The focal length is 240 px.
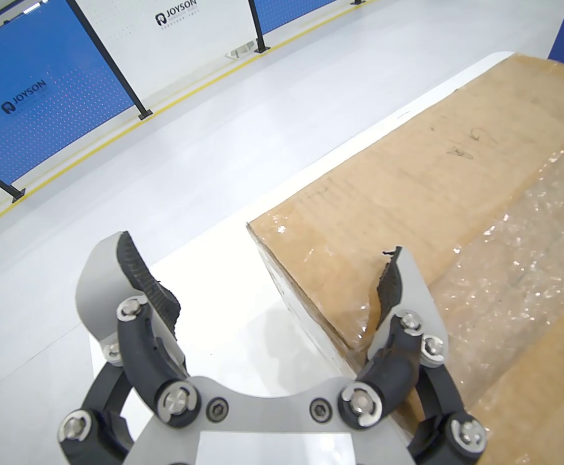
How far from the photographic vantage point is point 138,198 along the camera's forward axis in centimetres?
155.4

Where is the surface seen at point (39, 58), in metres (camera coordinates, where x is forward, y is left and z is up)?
(1.614, 1.845, 1.339)

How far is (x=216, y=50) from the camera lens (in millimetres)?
2338

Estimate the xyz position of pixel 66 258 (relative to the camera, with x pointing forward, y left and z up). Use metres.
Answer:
(1.356, 1.315, -0.158)

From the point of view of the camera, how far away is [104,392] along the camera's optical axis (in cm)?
7.6

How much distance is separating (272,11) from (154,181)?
2230mm

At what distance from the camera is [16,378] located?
37.45 inches

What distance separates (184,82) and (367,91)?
1.735 meters

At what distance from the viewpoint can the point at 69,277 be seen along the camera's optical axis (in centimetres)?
126.5

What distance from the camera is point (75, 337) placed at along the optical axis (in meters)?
1.035

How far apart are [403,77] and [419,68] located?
18.7cm

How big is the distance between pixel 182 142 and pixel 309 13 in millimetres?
2219

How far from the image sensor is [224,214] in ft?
4.309

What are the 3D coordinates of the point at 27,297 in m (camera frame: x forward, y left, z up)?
(1.236, 1.482, -0.374)

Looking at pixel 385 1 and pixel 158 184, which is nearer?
pixel 158 184

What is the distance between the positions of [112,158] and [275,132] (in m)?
1.424

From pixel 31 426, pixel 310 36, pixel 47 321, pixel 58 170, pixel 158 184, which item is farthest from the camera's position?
pixel 310 36

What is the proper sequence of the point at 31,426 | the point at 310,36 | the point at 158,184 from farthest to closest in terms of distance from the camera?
the point at 310,36 → the point at 158,184 → the point at 31,426

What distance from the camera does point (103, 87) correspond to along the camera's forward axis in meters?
1.971

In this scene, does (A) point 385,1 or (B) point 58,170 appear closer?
(B) point 58,170

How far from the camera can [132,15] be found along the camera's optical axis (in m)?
1.816

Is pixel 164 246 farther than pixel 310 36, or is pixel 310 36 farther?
pixel 310 36

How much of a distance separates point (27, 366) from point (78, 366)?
0.333 m
